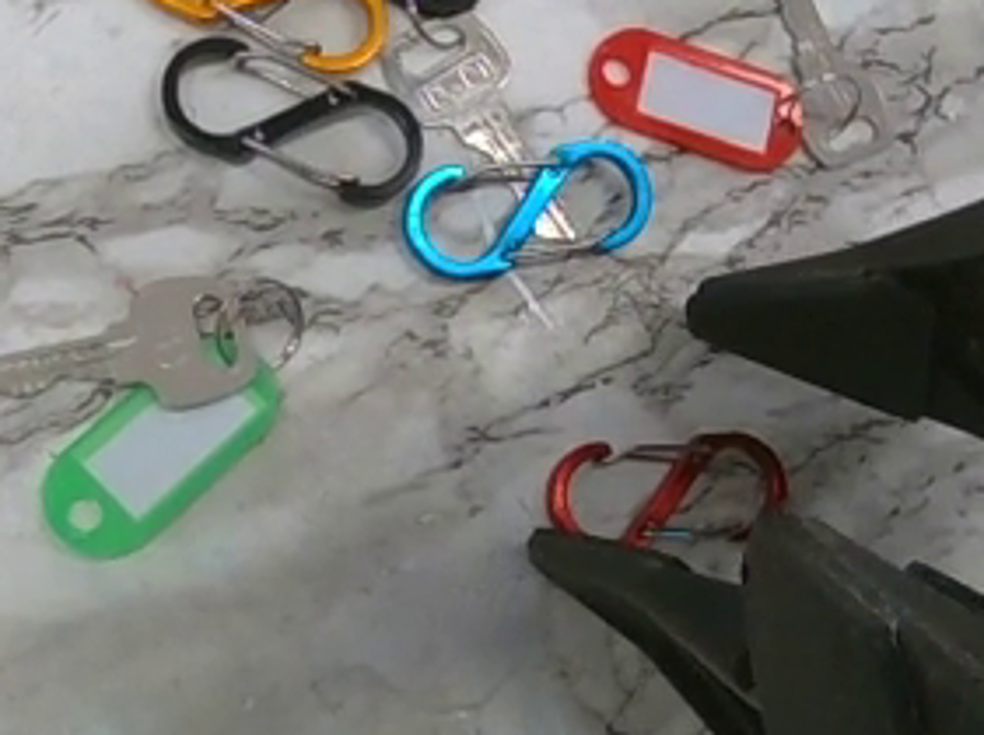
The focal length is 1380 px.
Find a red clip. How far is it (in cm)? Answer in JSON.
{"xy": [695, 456], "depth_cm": 27.6}
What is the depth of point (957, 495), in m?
0.29
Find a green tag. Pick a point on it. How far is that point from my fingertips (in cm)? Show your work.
Where the fingertips would meet: at (355, 550), depth ≈ 14.9 cm
Green tag: at (134, 474), depth ≈ 24.6 cm
Ahead = object depth − fingertip depth = 24.6 − 14.9 = 9.7 cm
Right of the fingertips ≈ -4.4 cm
Down from the fingertips ≈ -0.1 cm
Total distance = √(ahead² + right² + down²) = √(9.7² + (-4.4)² + (-0.1)²) = 10.7 cm
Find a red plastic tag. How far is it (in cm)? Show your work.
Pixel: (670, 89)
Opposite edges: (589, 61), (801, 136)
Size in pixels = √((801 − 589)² + (136 − 61)²) = 225 px
Physical size ≈ 4.9 cm
Distance = focal length × physical size ÷ size in pixels = 1380 × 4.9 ÷ 225 = 30.1 cm
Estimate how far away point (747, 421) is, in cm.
28.4
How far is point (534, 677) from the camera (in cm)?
26.3
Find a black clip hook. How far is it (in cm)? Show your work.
Pixel: (327, 99)
Opposite edges: (164, 75), (417, 169)
Size in pixels = √((417 − 164)² + (169 − 75)²) = 270 px
Physical size ≈ 5.1 cm
Distance = focal length × physical size ÷ size in pixels = 1380 × 5.1 ÷ 270 = 26.1 cm
